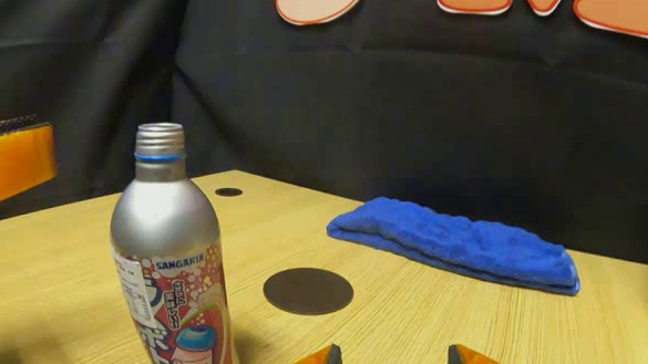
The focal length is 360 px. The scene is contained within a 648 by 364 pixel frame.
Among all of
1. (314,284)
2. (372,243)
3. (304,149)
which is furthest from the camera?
(304,149)

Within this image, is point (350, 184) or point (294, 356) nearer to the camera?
point (294, 356)

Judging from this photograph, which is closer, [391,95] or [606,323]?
[606,323]

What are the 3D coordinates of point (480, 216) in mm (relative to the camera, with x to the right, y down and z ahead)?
(260, 65, 547)

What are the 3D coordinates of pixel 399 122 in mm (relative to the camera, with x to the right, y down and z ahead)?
(130, -121, 605)

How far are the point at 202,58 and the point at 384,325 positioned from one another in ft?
3.200

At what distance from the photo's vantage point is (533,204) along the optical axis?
0.484 m

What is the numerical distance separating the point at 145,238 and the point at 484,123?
510mm

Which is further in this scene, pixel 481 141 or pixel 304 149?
pixel 304 149

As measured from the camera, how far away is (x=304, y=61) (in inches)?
28.31

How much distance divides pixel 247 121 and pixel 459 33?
0.552 metres

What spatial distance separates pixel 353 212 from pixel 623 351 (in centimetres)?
43.4

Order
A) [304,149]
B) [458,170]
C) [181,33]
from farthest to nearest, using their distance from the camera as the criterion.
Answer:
1. [181,33]
2. [304,149]
3. [458,170]

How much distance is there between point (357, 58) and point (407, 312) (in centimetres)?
52.2

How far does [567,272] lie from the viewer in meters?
0.336

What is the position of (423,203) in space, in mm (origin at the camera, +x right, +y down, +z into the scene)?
(177, 42, 609)

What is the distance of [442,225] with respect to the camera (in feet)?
1.680

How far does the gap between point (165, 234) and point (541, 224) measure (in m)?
0.536

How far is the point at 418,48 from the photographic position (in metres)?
0.554

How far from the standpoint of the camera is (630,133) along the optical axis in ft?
1.161

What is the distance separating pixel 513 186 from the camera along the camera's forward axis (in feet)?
1.640

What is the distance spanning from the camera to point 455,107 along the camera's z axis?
1.753 feet

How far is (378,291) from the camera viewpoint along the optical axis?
36.5cm
